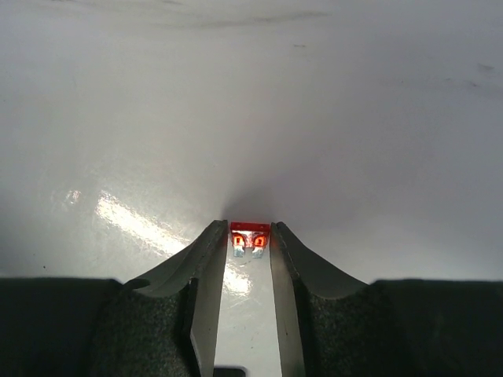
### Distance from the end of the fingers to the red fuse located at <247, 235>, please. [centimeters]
0.4 cm.

